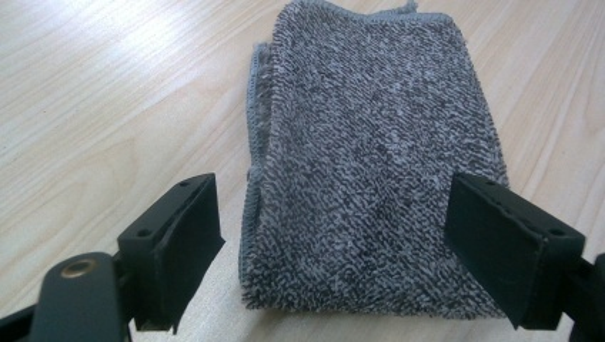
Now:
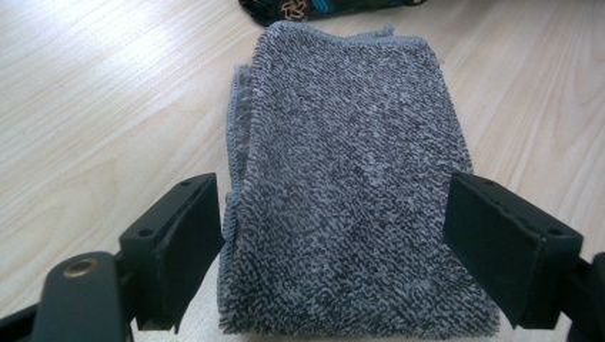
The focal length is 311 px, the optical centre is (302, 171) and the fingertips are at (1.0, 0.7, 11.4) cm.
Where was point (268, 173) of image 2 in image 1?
[291, 149]
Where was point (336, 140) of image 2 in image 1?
[358, 117]
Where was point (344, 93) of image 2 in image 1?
[366, 70]
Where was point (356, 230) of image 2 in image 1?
[380, 208]
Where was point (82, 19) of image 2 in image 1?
out of view
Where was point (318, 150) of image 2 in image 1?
[341, 127]
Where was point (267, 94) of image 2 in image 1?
[288, 71]
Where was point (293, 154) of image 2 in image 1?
[315, 131]
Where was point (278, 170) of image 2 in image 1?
[301, 146]
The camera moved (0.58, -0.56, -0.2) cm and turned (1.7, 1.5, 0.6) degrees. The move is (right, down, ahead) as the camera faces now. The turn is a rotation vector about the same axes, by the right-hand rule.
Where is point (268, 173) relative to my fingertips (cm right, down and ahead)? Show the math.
In image 1: (291, 149)
Lens distortion: small
Without the rotation = (291, 149) rotated by (-1.7, -1.5, -0.6) degrees = (283, 158)
Parallax in x = 283 - 268 = 15 px
Pixels from centre = 283 - 302 = -19 px
Depth = (focal length × move right - pixels from centre × move ahead) / parallax = (311 × 0.58 - (-19) × (-0.2)) / 15 = (180.38 - 3.8) / 15 = 176.58 / 15 = 11.8 cm
Right of the camera = (x - centre x) × depth / focal length = (268 - 302) × 11.8 / 311 = -1.3 cm
Down from the camera = (y - centre y) × depth / focal length = (173 - 171) × 11.8 / 311 = 0.1 cm
Offset = (right, down, depth) - fingertips = (-1.3, 0.1, 11.8) - (1.0, 0.7, 11.4) = (-2.3, -0.6, 0.4) cm
Between the fingers? maybe
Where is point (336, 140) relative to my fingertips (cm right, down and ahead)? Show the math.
In image 1: (358, 117)
Lens distortion: small
Without the rotation = (358, 117) rotated by (-1.7, -1.5, -0.6) degrees = (349, 126)
Parallax in y = 126 - 140 = -14 px
Pixels from centre = 126 - 171 = -45 px
Depth = (focal length × move down - pixels from centre × move ahead) / parallax = (311 × (-0.56) - (-45) × (-0.2)) / (-14) = (-174.16 - 9) / (-14) = -183.16 / (-14) = 13.1 cm
Right of the camera = (x - centre x) × depth / focal length = (336 - 302) × 13.1 / 311 = 1.4 cm
Down from the camera = (y - centre y) × depth / focal length = (140 - 171) × 13.1 / 311 = -1.3 cm
Offset = (right, down, depth) - fingertips = (1.4, -1.3, 13.1) - (1.0, 0.7, 11.4) = (0.4, -2.0, 1.7) cm
Between the fingers? no
